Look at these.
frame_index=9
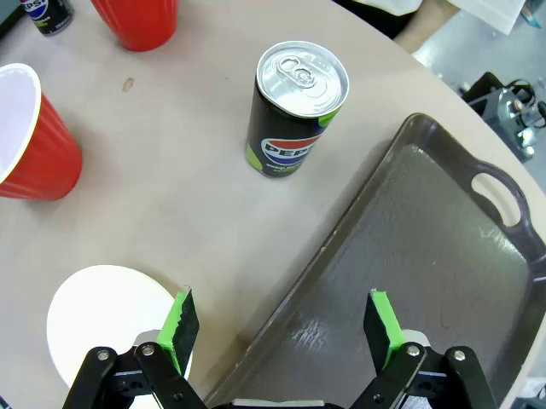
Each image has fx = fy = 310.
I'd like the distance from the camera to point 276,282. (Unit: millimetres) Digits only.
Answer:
247
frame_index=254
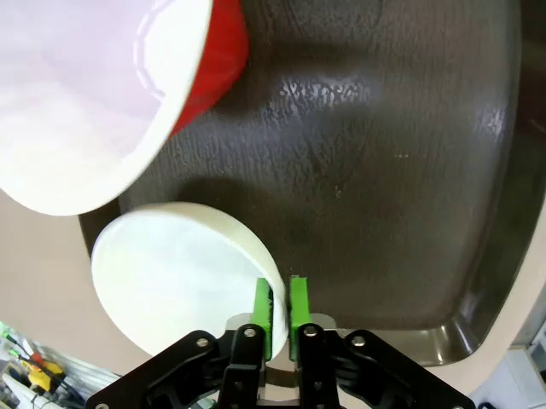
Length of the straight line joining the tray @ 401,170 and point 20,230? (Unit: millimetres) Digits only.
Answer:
326
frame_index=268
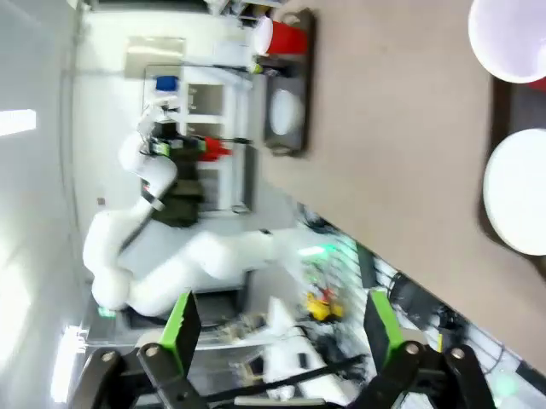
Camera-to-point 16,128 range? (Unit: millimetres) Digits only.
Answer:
2227
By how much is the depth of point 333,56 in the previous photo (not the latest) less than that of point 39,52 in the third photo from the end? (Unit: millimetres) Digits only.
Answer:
108
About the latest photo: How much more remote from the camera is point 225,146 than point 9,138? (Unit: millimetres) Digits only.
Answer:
1812
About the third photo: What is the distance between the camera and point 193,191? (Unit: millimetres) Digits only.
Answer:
3703
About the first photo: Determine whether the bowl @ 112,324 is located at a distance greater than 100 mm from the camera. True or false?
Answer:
True.
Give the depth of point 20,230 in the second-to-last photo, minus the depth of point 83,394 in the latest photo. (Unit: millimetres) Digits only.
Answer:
153
